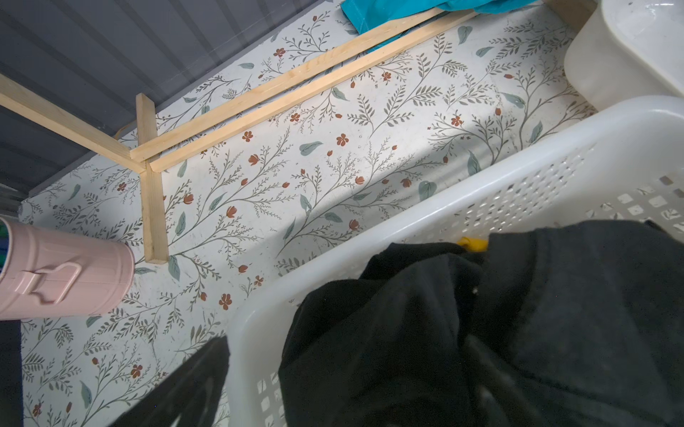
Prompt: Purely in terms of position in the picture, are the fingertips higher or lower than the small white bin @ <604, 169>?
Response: Lower.

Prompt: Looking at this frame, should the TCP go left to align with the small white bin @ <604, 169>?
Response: No.

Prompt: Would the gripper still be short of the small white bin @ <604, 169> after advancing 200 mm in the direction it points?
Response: No.

